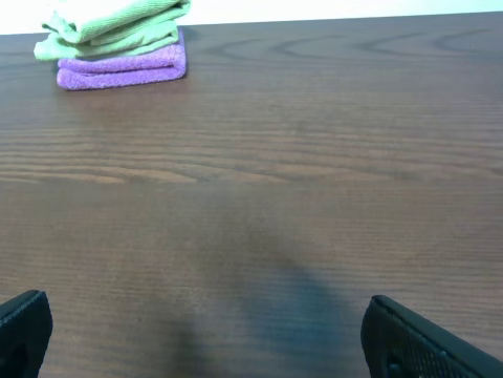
how much do we translate the arm in the plane perpendicular to the gripper's axis to target the purple cloth at (157, 66)
5.5 centimetres to the left, then 2.6 centimetres up.
Q: how far are the fingertips from the lime-green cloth at (104, 27)?
Approx. 36.6 centimetres.
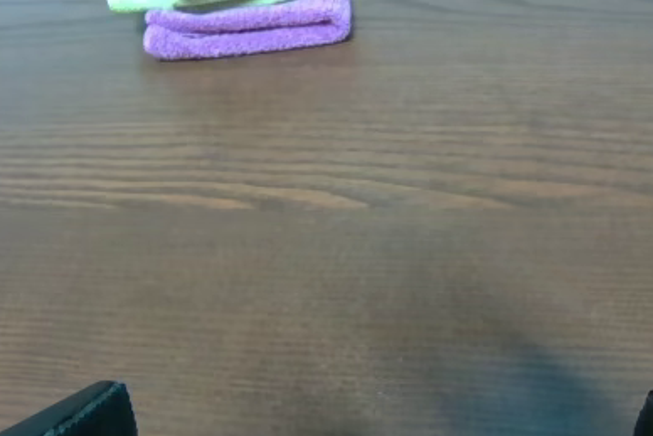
how much do we translate the arm in the plane perpendicular to the gripper's axis to target the purple cloth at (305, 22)
5.5 centimetres to the left, then 2.6 centimetres up.
